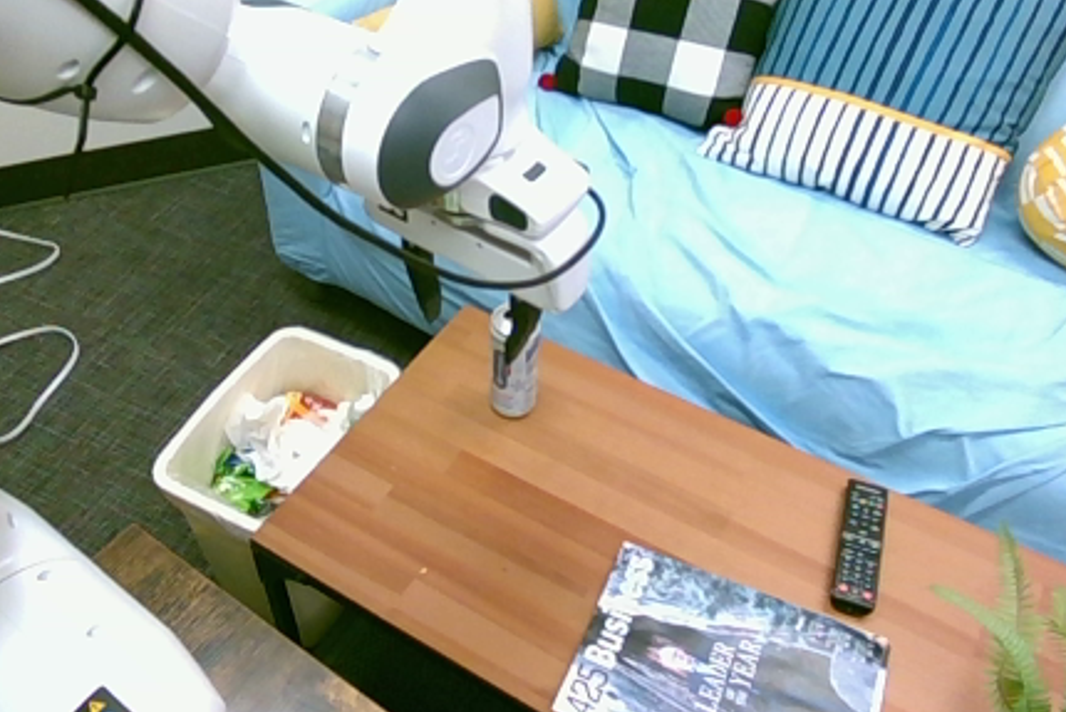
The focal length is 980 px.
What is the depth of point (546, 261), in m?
0.71
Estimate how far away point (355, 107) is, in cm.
57.1
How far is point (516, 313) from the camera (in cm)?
79.0
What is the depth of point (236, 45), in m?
0.39
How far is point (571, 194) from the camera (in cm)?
68.6
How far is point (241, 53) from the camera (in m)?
0.40
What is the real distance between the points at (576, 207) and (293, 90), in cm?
22.7
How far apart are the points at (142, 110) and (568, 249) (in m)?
0.38
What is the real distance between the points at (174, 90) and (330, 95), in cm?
20.7
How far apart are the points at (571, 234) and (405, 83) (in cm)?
19.1
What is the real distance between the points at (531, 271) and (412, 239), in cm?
13.0
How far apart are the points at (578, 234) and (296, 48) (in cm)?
23.9
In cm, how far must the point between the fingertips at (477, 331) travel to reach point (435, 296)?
4.8
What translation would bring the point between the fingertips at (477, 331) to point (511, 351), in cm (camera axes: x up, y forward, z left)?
-1.8, -3.6, -2.8
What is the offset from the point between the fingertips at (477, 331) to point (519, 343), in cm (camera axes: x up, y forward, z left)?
-1.2, -4.6, -3.3
